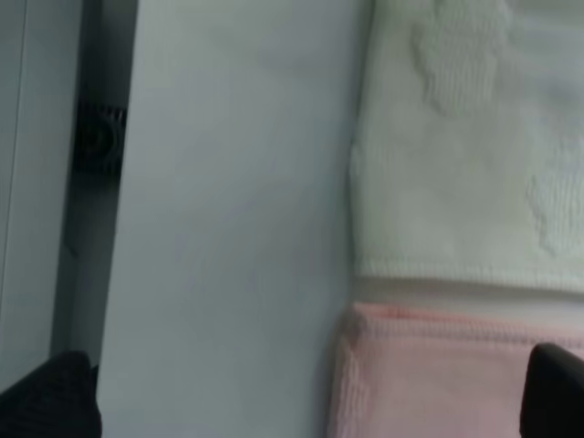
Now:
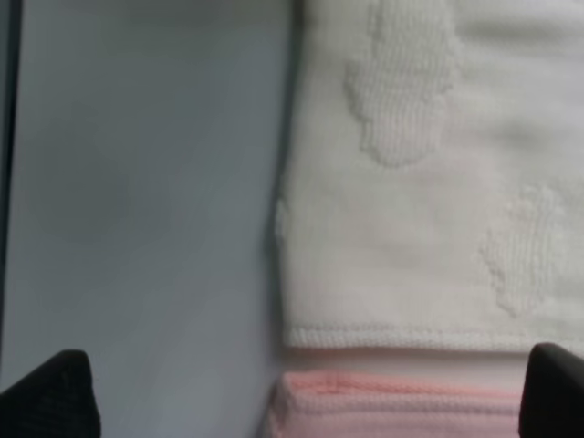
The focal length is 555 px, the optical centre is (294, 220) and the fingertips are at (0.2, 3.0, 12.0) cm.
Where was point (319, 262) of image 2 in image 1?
[386, 201]
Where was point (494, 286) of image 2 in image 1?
[537, 228]
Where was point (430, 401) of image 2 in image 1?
[482, 331]
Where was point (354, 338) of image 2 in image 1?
[416, 270]
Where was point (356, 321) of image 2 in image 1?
[417, 255]
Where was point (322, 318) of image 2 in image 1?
[389, 251]
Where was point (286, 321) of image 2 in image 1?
[358, 254]
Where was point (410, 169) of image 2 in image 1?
[465, 118]
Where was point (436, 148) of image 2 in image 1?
[488, 101]
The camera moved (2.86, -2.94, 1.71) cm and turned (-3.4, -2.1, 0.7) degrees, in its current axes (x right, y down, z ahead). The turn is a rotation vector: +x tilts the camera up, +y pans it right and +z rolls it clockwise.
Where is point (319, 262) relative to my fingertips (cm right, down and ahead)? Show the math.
In image 1: (386, 201)
Lens distortion: small
Without the rotation = (386, 201) rotated by (3.4, 2.1, -0.7) degrees = (407, 166)
Disparity in y = 166 - 262 = -96 px
Pixels from centre = 166 - 220 = -54 px
Depth = (focal length * move down - pixels from centre * move ahead) / disparity = (555 * (-2.94) - (-54) * 1.71) / (-96) = (-1631.7 - (-92.34)) / (-96) = -1539.36 / (-96) = 16.0 cm
Right of the camera = (x - centre x) * depth / focal length = (319 - 294) * 16.0 / 555 = 0.7 cm
Down from the camera = (y - centre y) * depth / focal length = (262 - 220) * 16.0 / 555 = 1.2 cm
From the fingertips = (right, down, depth) - fingertips = (0.7, 1.2, 16.0) - (0.2, 3.0, 12.0) = (0.5, -1.8, 4.0) cm
Between the fingers? no
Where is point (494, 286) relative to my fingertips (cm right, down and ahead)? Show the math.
In image 1: (537, 228)
Lens distortion: small
Without the rotation = (537, 228) rotated by (3.4, 2.1, -0.7) degrees = (562, 192)
Disparity in y = 192 - 286 = -94 px
Pixels from centre = 192 - 220 = -28 px
Depth = (focal length * move down - pixels from centre * move ahead) / disparity = (555 * (-2.94) - (-28) * 1.71) / (-94) = (-1631.7 - (-47.88)) / (-94) = -1583.82 / (-94) = 16.8 cm
Right of the camera = (x - centre x) * depth / focal length = (494 - 294) * 16.8 / 555 = 6.1 cm
Down from the camera = (y - centre y) * depth / focal length = (286 - 220) * 16.8 / 555 = 2.0 cm
From the fingertips = (right, down, depth) - fingertips = (6.1, 2.0, 16.8) - (0.2, 3.0, 12.0) = (5.9, -1.0, 4.8) cm
Between the fingers? no
